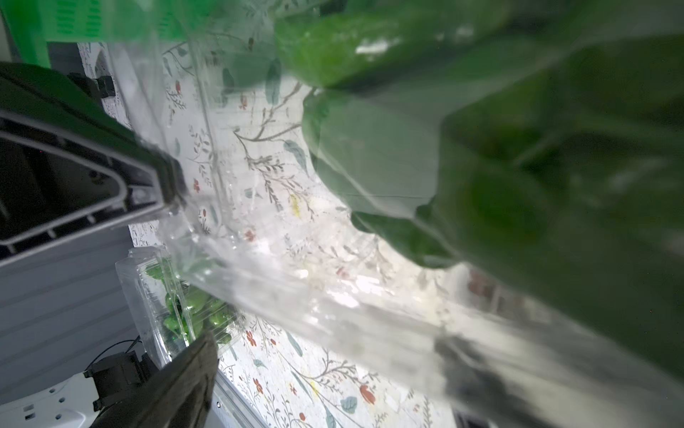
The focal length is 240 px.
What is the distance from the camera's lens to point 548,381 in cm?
9.1

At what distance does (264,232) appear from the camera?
19.7cm

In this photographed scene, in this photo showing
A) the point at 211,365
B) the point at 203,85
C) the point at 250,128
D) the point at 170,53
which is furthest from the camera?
the point at 170,53

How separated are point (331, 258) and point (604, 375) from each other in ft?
0.395

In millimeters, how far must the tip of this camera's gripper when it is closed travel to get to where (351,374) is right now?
94

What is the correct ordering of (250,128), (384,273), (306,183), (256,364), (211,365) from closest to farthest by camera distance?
(211,365) → (384,273) → (306,183) → (250,128) → (256,364)

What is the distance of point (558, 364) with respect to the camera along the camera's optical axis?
8.8 cm

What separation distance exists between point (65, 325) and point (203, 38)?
72.1 centimetres

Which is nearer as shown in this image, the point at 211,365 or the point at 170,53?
the point at 211,365

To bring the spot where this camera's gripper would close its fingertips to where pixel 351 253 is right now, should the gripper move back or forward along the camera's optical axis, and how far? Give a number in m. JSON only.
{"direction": "forward", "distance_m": 0.047}

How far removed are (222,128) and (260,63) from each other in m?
0.071

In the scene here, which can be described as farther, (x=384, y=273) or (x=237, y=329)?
(x=237, y=329)

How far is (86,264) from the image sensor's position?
55.8 centimetres

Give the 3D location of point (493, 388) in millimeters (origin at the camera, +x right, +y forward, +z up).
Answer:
(45, 66, -46)

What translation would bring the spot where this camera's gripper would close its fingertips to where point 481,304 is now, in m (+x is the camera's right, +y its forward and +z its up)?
(0.063, 0.007, 0.013)

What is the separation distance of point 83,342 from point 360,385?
2.489 ft

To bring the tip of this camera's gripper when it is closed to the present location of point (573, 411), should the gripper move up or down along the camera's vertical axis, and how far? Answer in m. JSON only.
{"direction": "down", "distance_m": 0.019}

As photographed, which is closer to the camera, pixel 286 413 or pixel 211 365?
pixel 211 365

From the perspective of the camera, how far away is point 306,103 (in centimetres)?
13.8

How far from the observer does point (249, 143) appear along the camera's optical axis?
0.183 meters

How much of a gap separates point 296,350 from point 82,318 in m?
0.673

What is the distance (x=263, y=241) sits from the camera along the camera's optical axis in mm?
202

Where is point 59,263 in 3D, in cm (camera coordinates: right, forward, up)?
(-59.6, 52.4, -10.9)

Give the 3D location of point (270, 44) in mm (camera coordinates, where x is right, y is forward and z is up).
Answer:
(-37, 145, 93)

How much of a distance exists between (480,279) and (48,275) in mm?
796

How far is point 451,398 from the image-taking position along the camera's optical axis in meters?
0.115

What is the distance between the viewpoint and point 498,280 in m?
0.094
